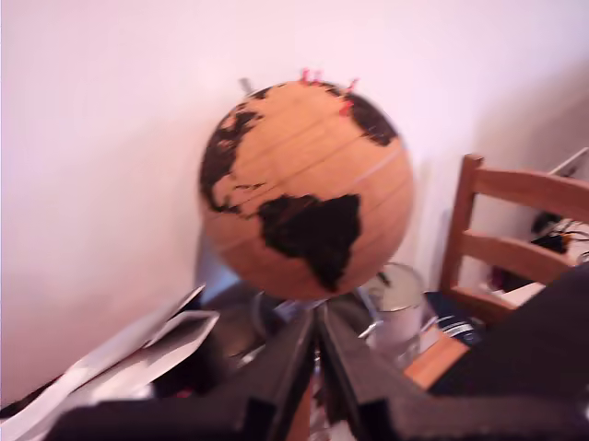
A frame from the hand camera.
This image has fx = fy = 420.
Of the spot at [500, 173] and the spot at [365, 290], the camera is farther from the spot at [500, 173].
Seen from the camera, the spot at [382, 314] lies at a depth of fifty-seven centimetres.
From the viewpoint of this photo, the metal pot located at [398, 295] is fifty-nine centimetres away.
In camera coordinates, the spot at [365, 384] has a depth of eight centimetres.
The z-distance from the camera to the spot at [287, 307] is sixty centimetres.
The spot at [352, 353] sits ten centimetres from the camera.
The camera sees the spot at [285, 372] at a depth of nine centimetres.
